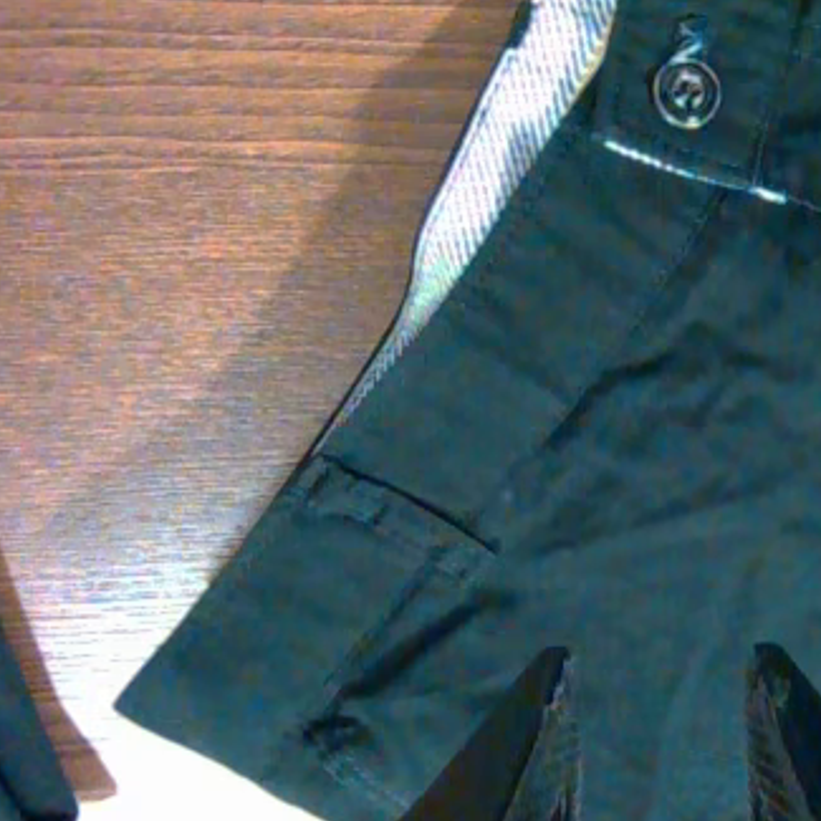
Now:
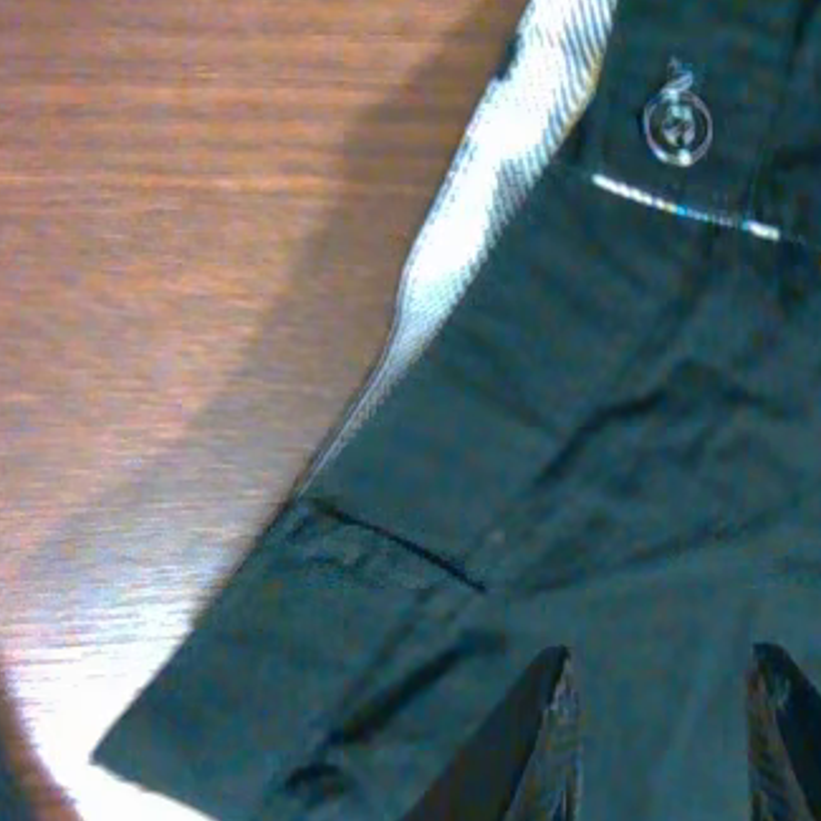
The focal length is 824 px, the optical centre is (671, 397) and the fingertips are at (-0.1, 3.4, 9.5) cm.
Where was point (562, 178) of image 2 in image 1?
[572, 141]
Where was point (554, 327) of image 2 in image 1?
[564, 288]
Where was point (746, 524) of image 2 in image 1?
[752, 486]
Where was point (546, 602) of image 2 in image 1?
[556, 560]
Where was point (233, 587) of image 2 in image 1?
[250, 545]
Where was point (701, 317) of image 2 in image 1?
[708, 279]
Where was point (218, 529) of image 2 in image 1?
[235, 489]
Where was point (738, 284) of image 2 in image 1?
[746, 247]
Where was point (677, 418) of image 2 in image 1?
[684, 380]
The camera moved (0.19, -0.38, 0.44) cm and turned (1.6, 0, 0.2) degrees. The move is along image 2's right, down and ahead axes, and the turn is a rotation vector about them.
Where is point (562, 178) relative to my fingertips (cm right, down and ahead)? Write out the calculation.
Same point in image 1: (572, 141)
Lens distortion: small
With the camera's turn undone = (572, 141) rotated by (-1.6, 0, -0.2) degrees = (572, 166)
Disparity in y = 166 - 178 = -12 px
Pixels from centre = 166 - 397 = -231 px
Depth = (focal length * move down - pixels from centre * move ahead) / disparity = (824 * (-0.38) - (-231) * 0.44) / (-12) = (-313.12 - (-101.64)) / (-12) = -211.48 / (-12) = 17.6 cm
Right of the camera = (x - centre x) * depth / focal length = (562 - 671) * 17.6 / 824 = -2.3 cm
Down from the camera = (y - centre y) * depth / focal length = (178 - 397) * 17.6 / 824 = -4.7 cm
From the fingertips = (right, down, depth) - fingertips = (-2.3, -4.7, 17.6) - (-0.1, 3.4, 9.5) = (-2.2, -8.1, 8.1) cm
Between the fingers? no
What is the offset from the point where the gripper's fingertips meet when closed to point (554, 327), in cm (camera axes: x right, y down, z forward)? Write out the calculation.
Same point in image 1: (564, 288)
Lens distortion: small
With the camera's turn undone = (564, 288) rotated by (-1.6, 0, -0.2) degrees = (564, 312)
Disparity in y = 312 - 327 = -15 px
Pixels from centre = 312 - 397 = -85 px
Depth = (focal length * move down - pixels from centre * move ahead) / disparity = (824 * (-0.38) - (-85) * 0.44) / (-15) = (-313.12 - (-37.4)) / (-15) = -275.72 / (-15) = 18.4 cm
Right of the camera = (x - centre x) * depth / focal length = (554 - 671) * 18.4 / 824 = -2.6 cm
Down from the camera = (y - centre y) * depth / focal length = (327 - 397) * 18.4 / 824 = -1.6 cm
From the fingertips = (right, down, depth) - fingertips = (-2.6, -1.6, 18.4) - (-0.1, 3.4, 9.5) = (-2.5, -5.0, 8.9) cm
Between the fingers? no
